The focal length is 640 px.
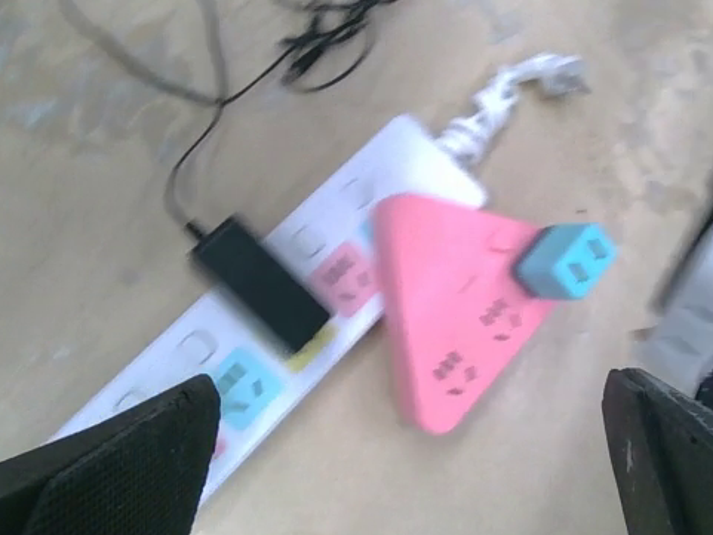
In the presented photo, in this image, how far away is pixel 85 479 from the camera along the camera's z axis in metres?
0.096

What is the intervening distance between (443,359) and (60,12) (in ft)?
0.996

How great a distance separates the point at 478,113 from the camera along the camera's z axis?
0.417 metres

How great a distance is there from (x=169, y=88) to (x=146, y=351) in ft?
0.533

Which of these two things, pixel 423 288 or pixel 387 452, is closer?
pixel 423 288

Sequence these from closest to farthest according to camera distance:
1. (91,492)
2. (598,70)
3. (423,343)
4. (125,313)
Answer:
(91,492) < (423,343) < (125,313) < (598,70)

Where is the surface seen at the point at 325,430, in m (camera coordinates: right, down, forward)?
(-0.017, 0.097, 0.386)

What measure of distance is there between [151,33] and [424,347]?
25.4 cm

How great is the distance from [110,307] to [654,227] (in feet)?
1.197

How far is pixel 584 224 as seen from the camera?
13.07 inches

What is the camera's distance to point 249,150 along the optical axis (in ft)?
1.338

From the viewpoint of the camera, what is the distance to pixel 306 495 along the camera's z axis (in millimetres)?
379

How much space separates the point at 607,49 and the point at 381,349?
0.936 ft

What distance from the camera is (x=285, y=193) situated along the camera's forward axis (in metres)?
0.407

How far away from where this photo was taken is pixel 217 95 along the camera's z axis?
1.347 feet

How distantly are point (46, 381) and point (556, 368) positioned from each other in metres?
0.303

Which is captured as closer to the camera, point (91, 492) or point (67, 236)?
point (91, 492)

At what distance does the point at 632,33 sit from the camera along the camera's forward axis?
0.469 m

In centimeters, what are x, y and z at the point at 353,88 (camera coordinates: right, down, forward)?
(0.0, -11.8, 42.5)

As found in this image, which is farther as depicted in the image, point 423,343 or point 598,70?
point 598,70

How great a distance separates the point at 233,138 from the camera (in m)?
0.408

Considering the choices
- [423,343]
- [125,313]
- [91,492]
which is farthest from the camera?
[125,313]

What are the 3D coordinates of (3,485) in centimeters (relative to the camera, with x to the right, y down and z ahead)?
(-4.3, 2.7, 8.6)
